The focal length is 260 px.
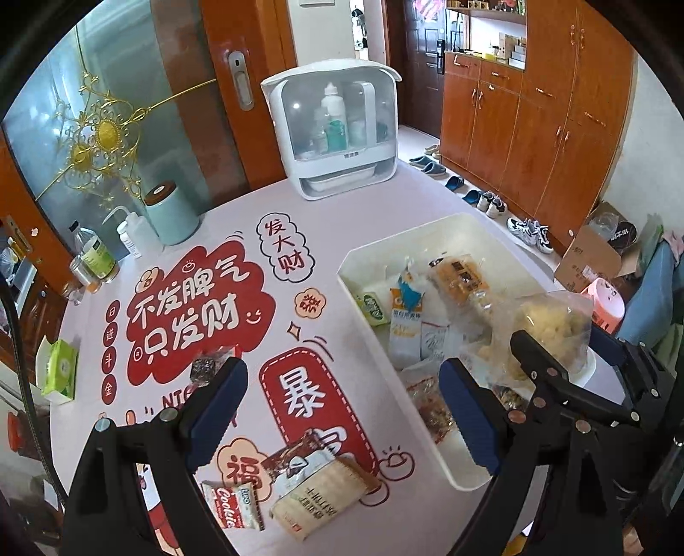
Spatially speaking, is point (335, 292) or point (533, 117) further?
point (533, 117)

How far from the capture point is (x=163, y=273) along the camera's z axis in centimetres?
48.8

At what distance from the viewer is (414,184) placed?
1.913 ft

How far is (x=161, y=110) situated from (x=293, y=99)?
0.338m

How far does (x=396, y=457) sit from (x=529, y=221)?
1713 millimetres

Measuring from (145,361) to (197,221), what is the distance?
1.171ft

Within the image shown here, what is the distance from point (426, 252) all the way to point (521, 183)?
160.9 cm

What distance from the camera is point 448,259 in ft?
1.210

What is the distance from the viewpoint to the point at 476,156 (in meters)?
1.621

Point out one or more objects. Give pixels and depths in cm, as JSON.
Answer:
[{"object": "worktop", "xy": [385, 205], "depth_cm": 53.8}, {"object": "tan cracker pack", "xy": [316, 501], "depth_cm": 22.5}, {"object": "brown-and-white pack", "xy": [299, 460], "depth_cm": 25.5}]

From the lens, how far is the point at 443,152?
191.3 centimetres

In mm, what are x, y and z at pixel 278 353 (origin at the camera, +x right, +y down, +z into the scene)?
(-88, 91, 360)

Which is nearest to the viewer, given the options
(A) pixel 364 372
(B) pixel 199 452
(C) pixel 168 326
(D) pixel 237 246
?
(B) pixel 199 452

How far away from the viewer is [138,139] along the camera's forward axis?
0.408 meters

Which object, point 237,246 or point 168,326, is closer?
point 168,326

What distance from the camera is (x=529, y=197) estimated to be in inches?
53.40

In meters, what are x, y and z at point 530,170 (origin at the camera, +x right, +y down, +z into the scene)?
(1.240, -0.779, 1.243)

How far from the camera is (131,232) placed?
1.496ft
